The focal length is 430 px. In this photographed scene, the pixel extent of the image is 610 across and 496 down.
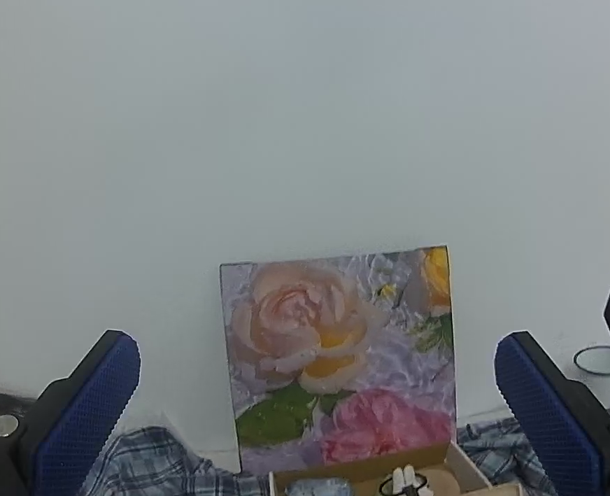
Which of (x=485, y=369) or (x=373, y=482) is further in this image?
(x=485, y=369)

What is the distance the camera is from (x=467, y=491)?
0.445 m

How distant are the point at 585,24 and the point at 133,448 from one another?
3.067 ft

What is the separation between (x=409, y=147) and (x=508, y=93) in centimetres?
18.2

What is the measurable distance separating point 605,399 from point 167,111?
74.3 cm

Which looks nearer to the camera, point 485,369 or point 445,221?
point 445,221

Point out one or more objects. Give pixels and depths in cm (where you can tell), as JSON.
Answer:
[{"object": "hair tie", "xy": [406, 490]}, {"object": "white wall", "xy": [319, 51], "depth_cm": 52.0}]

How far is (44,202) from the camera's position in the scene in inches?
20.41

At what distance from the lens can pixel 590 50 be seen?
55.0 centimetres

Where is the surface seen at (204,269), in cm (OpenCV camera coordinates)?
(-13.0, 2.9, 55.0)

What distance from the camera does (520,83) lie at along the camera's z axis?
549 mm

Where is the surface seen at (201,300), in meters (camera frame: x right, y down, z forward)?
(-0.136, 0.070, 0.556)

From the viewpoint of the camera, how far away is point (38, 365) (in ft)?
1.808

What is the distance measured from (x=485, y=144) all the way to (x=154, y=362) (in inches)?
21.85

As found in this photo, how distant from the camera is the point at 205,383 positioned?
0.574 metres

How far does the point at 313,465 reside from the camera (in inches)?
20.62

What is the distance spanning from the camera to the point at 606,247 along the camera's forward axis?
603mm
